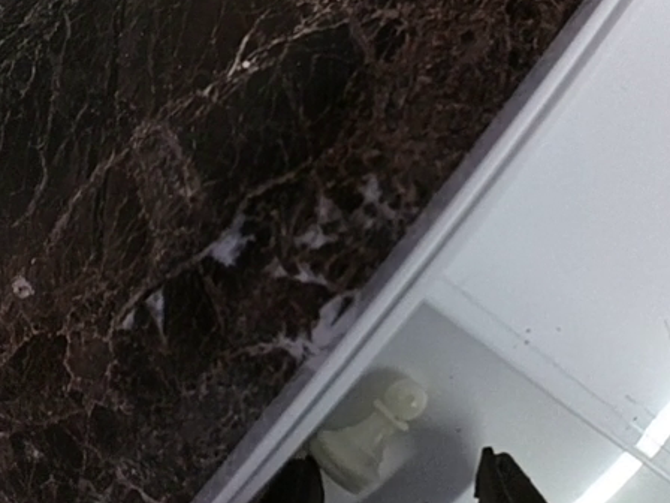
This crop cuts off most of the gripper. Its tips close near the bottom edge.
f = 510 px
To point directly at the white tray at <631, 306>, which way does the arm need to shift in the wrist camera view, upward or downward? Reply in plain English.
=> For pointing at the white tray at <631, 306>, the required shift in the wrist image is up.
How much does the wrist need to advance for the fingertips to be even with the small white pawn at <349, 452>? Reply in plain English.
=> The approach-axis offset between the TCP and the small white pawn at <349, 452> is 8 mm.
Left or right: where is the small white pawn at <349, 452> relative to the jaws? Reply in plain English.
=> For alignment with the small white pawn at <349, 452>, the direction of travel is left.
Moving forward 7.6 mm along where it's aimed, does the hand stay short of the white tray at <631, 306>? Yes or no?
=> yes
